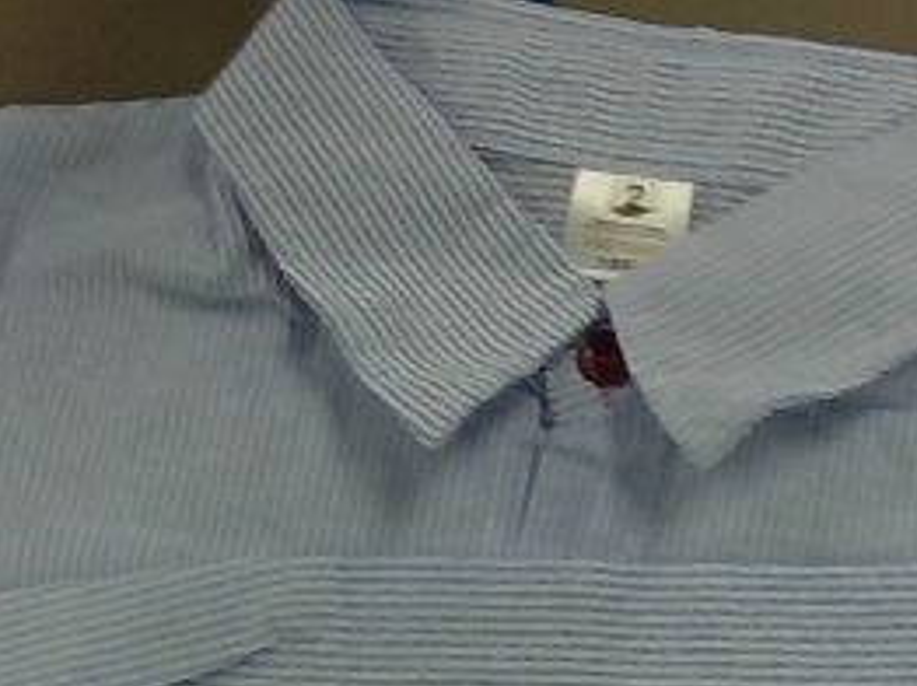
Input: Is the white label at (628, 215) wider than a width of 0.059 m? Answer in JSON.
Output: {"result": false}
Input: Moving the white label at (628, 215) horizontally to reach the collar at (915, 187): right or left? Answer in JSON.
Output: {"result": "right"}
